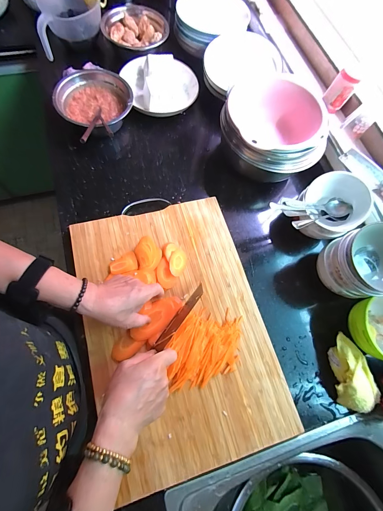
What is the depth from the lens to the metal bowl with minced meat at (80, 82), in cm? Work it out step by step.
Opposite edges: (52, 99), (133, 99)
Physical span across the view ≈ 18.8 cm
Span in the image = 133 - 52 = 81 px
Focal length ≈ 240 px
Depth = focal length * physical span / span in the image = 240 * 18.8 / 81 = 55.7 cm
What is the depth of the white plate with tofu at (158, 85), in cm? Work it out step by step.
Opposite edges: (119, 76), (196, 76)
Physical span across the view ≈ 19.3 cm
Span in the image = 196 - 119 = 77 px
Depth = focal length * physical span / span in the image = 240 * 19.3 / 77 = 60.2 cm
